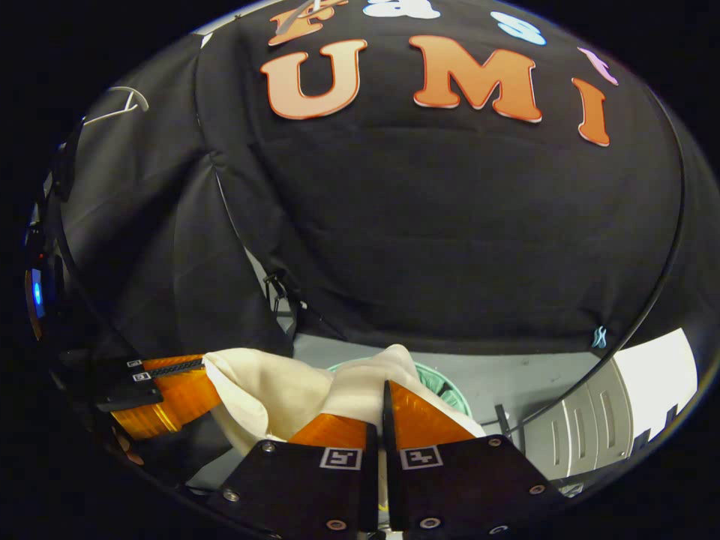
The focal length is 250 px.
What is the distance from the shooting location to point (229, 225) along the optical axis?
72.6 centimetres

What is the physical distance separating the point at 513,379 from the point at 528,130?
1.085 metres

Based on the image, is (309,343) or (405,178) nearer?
(405,178)

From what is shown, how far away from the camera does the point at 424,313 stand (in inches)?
35.76

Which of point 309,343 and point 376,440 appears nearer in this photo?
point 376,440

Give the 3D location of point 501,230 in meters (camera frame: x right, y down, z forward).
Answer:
(0.448, -0.146, 0.659)

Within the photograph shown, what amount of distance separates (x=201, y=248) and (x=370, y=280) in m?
0.620

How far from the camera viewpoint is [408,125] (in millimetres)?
533

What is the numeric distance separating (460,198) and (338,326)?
2.417ft

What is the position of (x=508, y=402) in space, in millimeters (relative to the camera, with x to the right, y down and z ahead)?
(610, 625, 707)

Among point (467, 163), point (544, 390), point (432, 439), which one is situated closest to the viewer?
point (432, 439)

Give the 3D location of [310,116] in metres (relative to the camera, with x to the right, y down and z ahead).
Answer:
(-0.148, -0.490, 0.535)

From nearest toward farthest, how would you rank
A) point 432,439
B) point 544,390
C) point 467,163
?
point 432,439 < point 467,163 < point 544,390

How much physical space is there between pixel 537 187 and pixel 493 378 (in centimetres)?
86.6

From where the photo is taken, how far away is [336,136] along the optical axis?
581 mm

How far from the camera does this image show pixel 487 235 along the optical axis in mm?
681

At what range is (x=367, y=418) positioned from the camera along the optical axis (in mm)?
95

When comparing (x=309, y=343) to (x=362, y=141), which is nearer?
(x=362, y=141)

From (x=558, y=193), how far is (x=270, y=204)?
936mm

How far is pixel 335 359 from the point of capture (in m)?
0.967

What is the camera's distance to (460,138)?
528mm

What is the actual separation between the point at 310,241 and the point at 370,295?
0.328 m

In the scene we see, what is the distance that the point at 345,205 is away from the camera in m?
0.715
